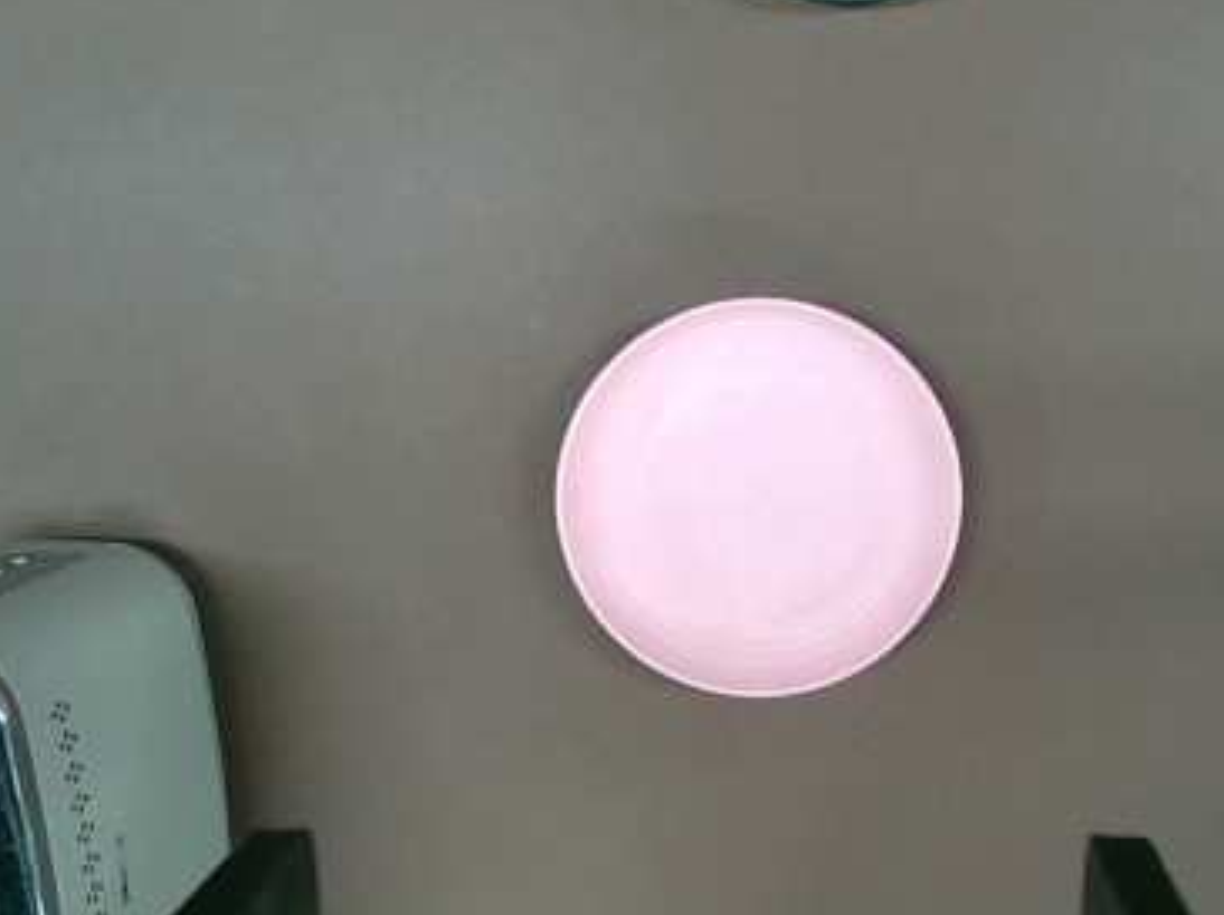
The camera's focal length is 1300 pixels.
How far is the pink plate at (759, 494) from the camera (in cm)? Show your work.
Real size ≈ 19.9 cm
Edges: (618, 638), (900, 356)
Size in pixels = √((900 − 618)² + (638 − 356)²) = 399 px
Depth = focal length × real size / size in pixels = 1300 × 19.9 / 399 = 64.8 cm
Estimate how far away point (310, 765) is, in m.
0.682
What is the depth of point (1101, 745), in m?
0.681
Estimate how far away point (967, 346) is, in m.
0.654
